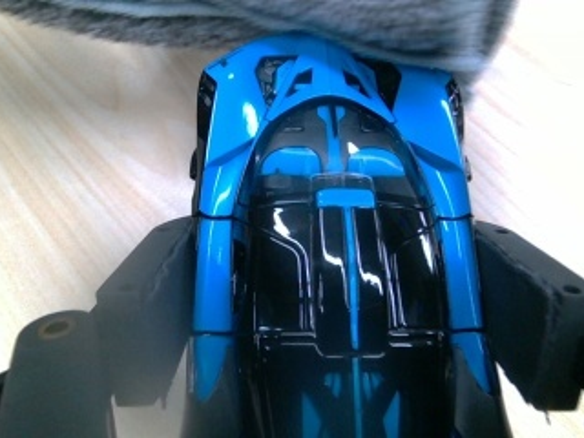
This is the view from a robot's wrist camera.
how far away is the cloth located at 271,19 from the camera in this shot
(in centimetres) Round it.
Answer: It's 10cm away.
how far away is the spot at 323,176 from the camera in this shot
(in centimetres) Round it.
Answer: It's 8cm away.
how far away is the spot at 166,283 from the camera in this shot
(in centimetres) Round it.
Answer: It's 7cm away.
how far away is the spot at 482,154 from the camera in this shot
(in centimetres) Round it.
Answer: It's 17cm away.
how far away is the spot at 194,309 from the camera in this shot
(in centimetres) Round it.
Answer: It's 8cm away.
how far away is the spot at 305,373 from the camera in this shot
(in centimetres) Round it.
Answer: It's 7cm away.
